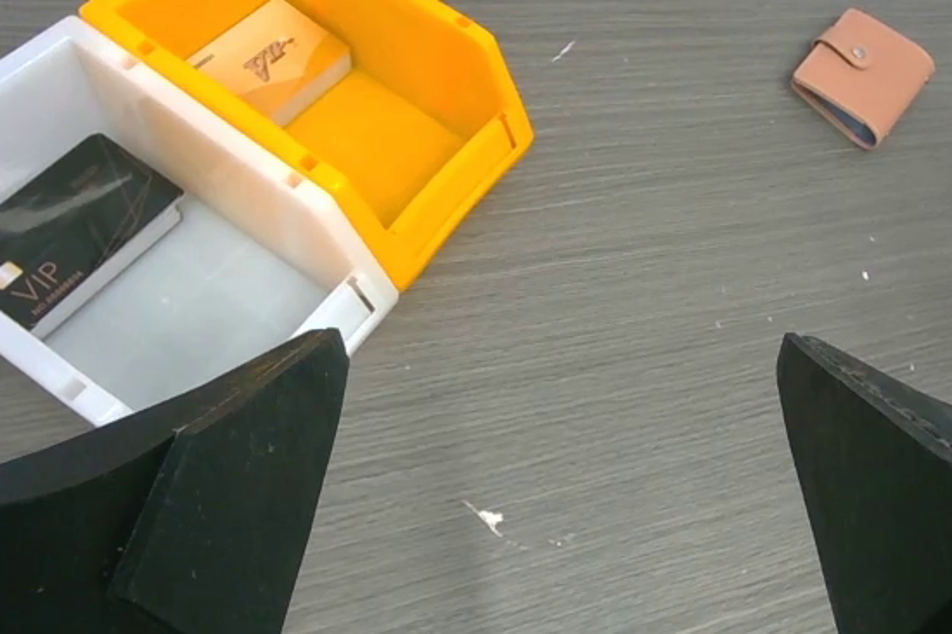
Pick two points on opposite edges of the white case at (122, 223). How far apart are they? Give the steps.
True size ~ 12.2 cm
Endpoints: (20, 367), (205, 108)
Size in the image = sqrt((205 - 20)**2 + (367 - 108)**2) = 318 px
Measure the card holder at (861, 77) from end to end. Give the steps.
True size ~ 8.0 cm
Endpoints: (815, 40), (906, 109)
Size in the image = sqrt((906 - 815)**2 + (109 - 40)**2) = 114 px
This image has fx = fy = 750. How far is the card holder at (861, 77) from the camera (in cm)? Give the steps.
Depth = focal length * true size / size in the image = 750 * 8.0 / 114 = 52.6 cm
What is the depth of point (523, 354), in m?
0.39
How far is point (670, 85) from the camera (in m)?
0.50
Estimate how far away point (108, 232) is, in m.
0.34
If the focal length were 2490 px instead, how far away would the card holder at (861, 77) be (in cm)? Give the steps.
Depth = focal length * true size / size in the image = 2490 * 8.0 / 114 = 174.7 cm
